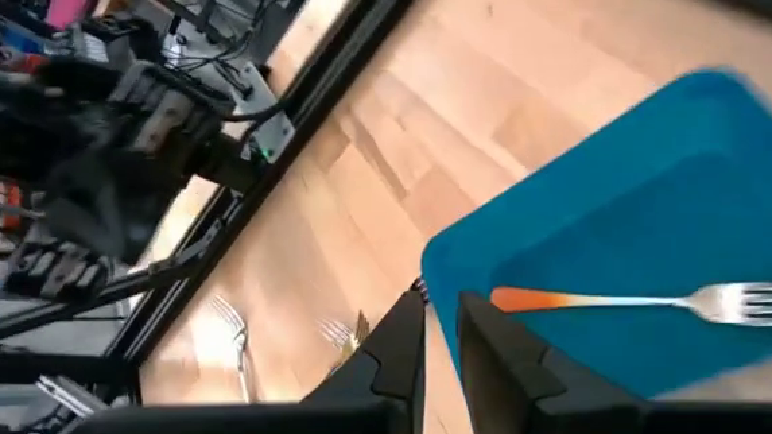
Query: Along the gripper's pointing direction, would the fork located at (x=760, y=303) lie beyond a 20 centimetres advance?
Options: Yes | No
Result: No
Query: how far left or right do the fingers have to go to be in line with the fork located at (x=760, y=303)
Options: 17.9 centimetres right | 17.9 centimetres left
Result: 17.9 centimetres right
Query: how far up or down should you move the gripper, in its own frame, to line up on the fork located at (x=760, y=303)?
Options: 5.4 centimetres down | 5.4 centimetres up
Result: 5.4 centimetres down
